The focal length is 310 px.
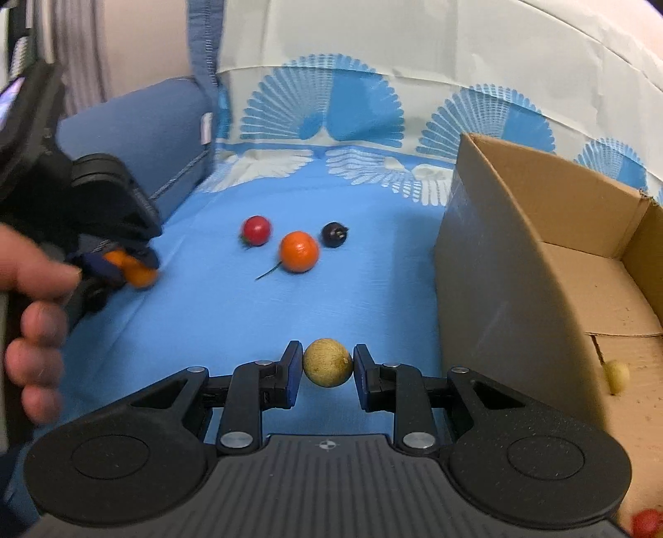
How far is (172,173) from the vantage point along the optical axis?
0.386 m

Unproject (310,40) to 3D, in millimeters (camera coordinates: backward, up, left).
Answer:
(-400, 391, 29)

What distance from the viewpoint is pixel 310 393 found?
207 millimetres

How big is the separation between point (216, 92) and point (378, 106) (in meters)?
0.286

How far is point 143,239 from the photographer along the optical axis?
193 millimetres

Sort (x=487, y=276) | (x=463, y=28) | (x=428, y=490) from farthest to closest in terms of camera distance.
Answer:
(x=463, y=28), (x=487, y=276), (x=428, y=490)

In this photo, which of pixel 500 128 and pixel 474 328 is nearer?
pixel 474 328

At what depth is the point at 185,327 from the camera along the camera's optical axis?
24.5 centimetres

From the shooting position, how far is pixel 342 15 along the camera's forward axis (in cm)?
37.4

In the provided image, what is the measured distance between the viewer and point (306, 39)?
1.309 feet

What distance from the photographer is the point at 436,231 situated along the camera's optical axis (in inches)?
13.87

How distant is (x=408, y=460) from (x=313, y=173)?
17.96 inches

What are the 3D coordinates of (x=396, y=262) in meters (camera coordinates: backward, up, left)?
(-0.312, 0.016, -0.070)

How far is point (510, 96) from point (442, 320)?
1.448 feet

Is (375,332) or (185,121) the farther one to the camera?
(185,121)

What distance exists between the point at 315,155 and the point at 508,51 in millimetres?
406

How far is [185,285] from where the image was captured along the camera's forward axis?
28.2cm

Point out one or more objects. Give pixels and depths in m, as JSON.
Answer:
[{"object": "dark round fruit", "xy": [335, 235], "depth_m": 0.319}, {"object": "small orange fruit", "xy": [299, 251], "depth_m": 0.283}, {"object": "red tomato-like fruit", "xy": [257, 231], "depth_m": 0.316}, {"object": "pale tan round fruit", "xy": [327, 362], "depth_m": 0.128}, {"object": "open cardboard box", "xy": [518, 257], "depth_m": 0.132}]
